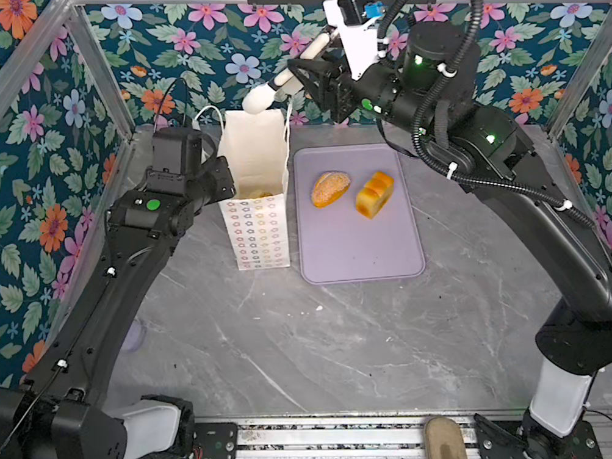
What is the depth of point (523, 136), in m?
0.464
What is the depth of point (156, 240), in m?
0.513
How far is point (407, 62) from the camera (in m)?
0.447
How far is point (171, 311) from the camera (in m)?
0.924
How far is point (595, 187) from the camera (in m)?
1.111
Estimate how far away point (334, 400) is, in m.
0.811
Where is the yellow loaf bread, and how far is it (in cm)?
(372, 199), 100.1 cm
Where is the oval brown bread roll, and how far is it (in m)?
(328, 187), 1.038 m
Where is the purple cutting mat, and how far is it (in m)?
(335, 243), 0.998 m
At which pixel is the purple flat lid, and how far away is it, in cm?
(136, 336), 85.7 cm
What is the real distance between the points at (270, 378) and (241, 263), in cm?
23.3
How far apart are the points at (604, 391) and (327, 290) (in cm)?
53.7
